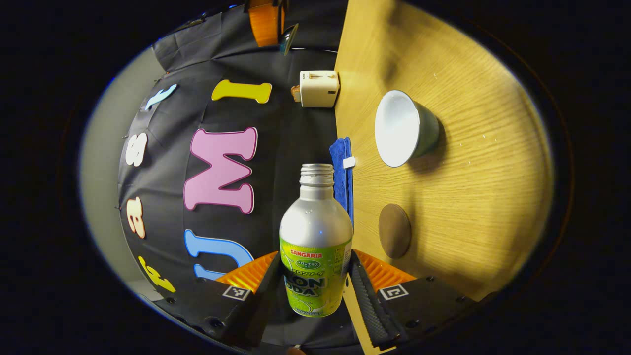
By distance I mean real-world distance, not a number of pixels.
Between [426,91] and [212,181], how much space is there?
25.29 inches

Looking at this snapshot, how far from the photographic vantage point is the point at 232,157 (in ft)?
1.738

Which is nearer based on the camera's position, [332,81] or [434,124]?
[434,124]

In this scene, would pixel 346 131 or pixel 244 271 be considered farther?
pixel 346 131

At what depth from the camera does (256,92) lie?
0.593 meters

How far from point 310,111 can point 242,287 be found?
0.712m

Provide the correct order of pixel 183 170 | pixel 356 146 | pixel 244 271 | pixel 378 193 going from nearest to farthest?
pixel 244 271
pixel 378 193
pixel 356 146
pixel 183 170

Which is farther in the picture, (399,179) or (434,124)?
(399,179)

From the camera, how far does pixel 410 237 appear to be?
0.160 m

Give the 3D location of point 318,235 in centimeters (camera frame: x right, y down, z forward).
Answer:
(0.0, 3.9, 9.4)

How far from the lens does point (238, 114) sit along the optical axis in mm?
563

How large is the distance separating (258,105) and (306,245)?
700 mm

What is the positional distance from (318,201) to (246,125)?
1.988 feet

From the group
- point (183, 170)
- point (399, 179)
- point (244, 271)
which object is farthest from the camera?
point (183, 170)

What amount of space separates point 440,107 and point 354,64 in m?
0.372

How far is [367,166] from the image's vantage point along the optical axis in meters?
0.324

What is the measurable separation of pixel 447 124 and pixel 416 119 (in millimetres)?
46

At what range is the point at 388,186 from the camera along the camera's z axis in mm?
231

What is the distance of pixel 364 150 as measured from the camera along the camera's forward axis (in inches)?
13.37

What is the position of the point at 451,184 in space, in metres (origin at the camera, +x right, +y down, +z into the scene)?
(0.118, 0.004, 0.104)

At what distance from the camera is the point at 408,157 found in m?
0.110

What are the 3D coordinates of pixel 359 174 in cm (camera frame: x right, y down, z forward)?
(9.6, -1.7, 37.1)

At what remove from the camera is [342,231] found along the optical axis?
0.101 metres
